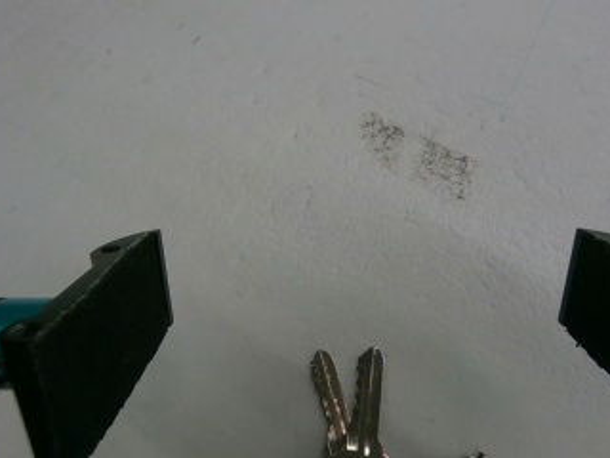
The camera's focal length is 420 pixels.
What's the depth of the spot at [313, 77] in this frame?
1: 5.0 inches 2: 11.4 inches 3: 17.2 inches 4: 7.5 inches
4: 7.5 inches

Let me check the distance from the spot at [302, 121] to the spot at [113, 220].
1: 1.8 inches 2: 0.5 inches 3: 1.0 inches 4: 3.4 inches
4: 3.4 inches

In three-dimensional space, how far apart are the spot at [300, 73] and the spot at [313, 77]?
0.3 inches

